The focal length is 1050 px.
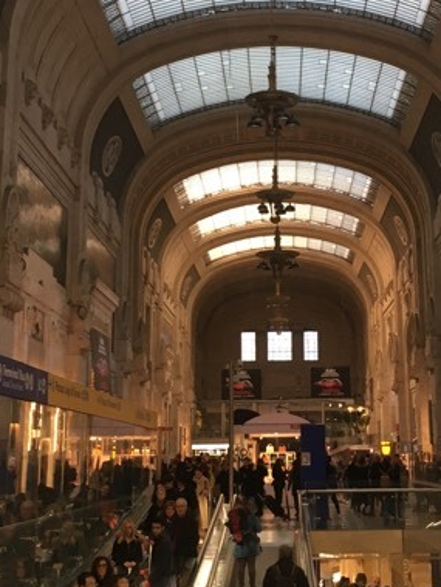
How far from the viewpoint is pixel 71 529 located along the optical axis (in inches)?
458

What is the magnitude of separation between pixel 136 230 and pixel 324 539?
20.7m

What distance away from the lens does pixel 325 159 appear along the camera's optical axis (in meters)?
34.4

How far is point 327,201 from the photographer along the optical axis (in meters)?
42.6

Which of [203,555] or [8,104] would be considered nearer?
[203,555]

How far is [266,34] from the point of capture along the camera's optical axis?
1080 inches

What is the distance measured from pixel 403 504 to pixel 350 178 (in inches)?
1132

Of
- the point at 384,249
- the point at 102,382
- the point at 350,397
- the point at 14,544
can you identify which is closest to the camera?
the point at 14,544

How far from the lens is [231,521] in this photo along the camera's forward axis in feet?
48.6

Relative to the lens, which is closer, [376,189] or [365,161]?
[365,161]

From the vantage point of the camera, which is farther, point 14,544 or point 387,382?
point 387,382

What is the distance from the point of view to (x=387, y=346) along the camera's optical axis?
149 ft

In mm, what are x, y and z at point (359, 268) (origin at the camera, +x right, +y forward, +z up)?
(7039, 52981, 1296)

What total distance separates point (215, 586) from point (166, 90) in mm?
21493

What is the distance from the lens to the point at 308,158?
3457 centimetres

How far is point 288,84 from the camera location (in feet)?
109

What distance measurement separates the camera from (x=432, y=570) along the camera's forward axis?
46.3 ft

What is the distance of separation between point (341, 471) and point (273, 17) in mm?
13187

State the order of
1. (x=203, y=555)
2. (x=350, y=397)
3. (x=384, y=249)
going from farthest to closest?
(x=350, y=397) > (x=384, y=249) > (x=203, y=555)

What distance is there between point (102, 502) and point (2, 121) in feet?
24.9

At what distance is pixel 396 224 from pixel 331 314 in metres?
27.0

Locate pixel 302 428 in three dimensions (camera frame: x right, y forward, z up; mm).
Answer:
(1935, 25080, -3120)

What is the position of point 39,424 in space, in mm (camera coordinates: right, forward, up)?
(-1839, 11146, -1309)
